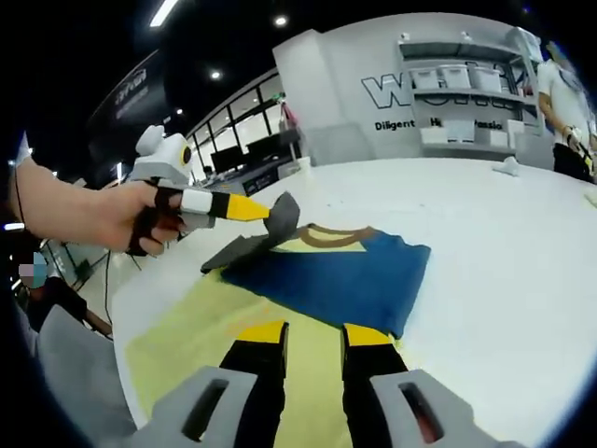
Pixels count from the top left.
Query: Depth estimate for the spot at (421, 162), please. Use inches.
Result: Measured from the camera, the spot at (421, 162) is 28.0 in away.
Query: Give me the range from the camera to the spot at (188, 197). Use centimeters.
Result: The camera sees the spot at (188, 197) at a depth of 17.5 cm.
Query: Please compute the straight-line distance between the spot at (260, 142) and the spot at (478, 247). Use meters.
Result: Going straight from the spot at (260, 142) to the spot at (478, 247) covers 3.645 m.
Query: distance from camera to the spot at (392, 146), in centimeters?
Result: The spot at (392, 146) is at a depth of 222.1 cm.
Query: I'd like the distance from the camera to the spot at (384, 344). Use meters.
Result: Seen from the camera, the spot at (384, 344) lies at a depth of 0.077 m.
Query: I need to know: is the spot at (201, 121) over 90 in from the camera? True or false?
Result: true
